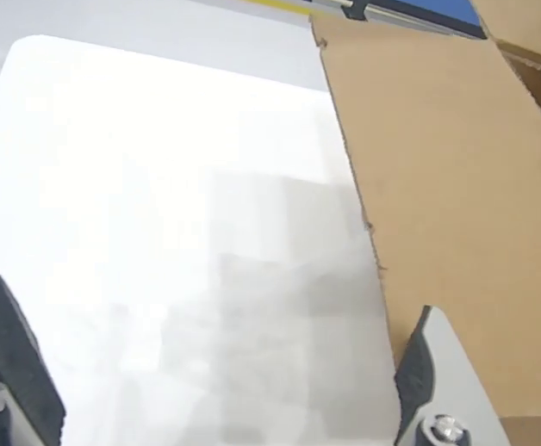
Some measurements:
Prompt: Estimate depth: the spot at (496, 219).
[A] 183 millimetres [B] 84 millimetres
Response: [A] 183 millimetres

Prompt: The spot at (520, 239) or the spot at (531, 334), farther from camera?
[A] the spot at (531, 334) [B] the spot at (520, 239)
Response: [B] the spot at (520, 239)

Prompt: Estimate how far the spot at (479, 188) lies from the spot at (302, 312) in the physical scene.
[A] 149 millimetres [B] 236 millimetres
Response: [A] 149 millimetres

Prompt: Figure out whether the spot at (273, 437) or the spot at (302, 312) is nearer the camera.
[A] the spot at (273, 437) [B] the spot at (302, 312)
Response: [A] the spot at (273, 437)

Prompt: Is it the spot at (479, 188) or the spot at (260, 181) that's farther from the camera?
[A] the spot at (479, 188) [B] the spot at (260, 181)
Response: [B] the spot at (260, 181)

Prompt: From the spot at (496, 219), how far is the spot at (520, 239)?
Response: 12 millimetres

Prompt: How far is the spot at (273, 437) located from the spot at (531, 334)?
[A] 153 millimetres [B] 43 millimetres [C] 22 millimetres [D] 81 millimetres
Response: [A] 153 millimetres

